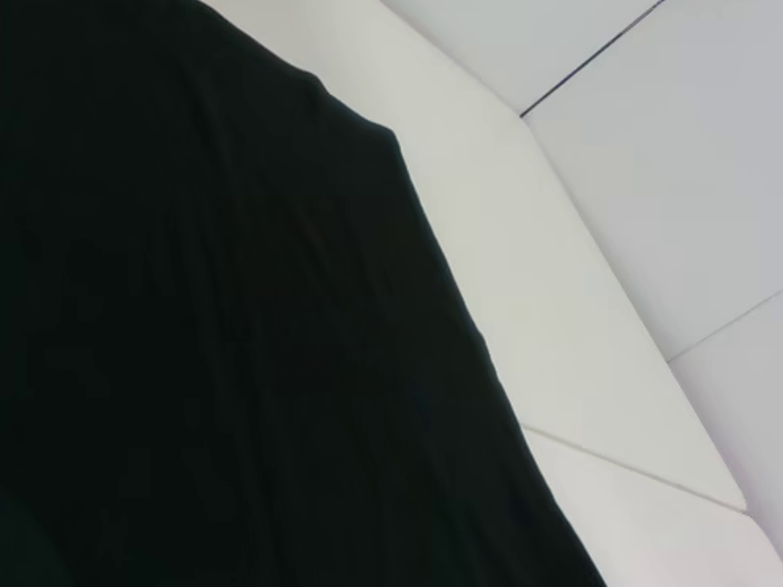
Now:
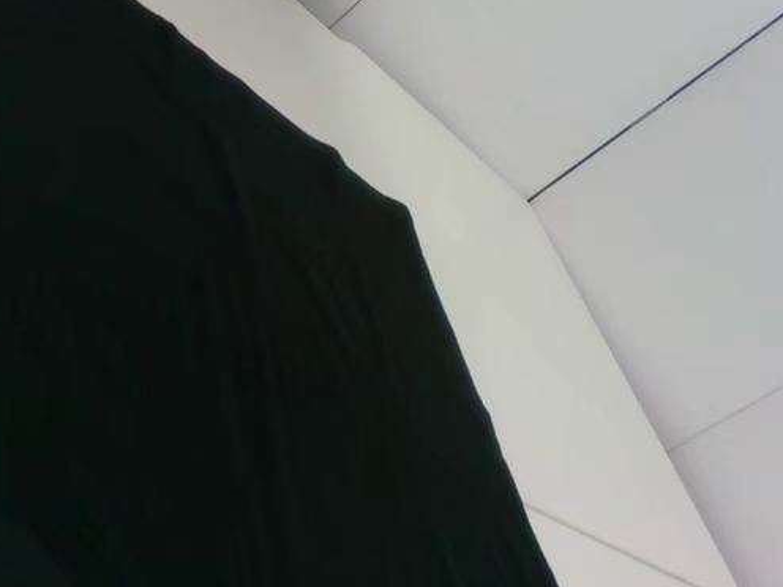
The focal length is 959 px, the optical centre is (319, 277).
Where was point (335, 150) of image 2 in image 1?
[315, 77]
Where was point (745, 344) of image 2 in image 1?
[743, 251]
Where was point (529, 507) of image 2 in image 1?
[526, 427]
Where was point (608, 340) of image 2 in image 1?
[605, 253]
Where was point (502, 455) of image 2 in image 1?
[498, 377]
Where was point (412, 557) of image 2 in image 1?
[408, 487]
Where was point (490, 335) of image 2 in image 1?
[483, 257]
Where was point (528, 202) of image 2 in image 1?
[520, 117]
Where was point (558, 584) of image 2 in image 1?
[557, 504]
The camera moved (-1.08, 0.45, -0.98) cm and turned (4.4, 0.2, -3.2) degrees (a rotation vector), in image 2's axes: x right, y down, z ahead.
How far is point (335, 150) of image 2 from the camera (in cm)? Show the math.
In image 1: (315, 77)
Lens distortion: small
Corrected for the turn = (315, 77) rotated by (-4.4, -0.2, 3.2) degrees = (321, 153)
Shift in x = 321 - 335 = -14 px
Pixels from centre = 321 - 319 = 2 px
Depth = (focal length * move right - pixels from centre * move ahead) / shift = (959 * (-1.08) - 2 * (-0.98)) / (-14) = (-1035.72 - (-1.96)) / (-14) = -1033.76 / (-14) = 73.8 cm
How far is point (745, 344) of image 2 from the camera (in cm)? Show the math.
In image 1: (743, 251)
Lens distortion: small
Corrected for the turn = (743, 251) rotated by (-4.4, -0.2, 3.2) degrees = (739, 348)
Shift in x = 739 - 745 = -6 px, too small to triangulate
Depth by eye: about 102.0 cm
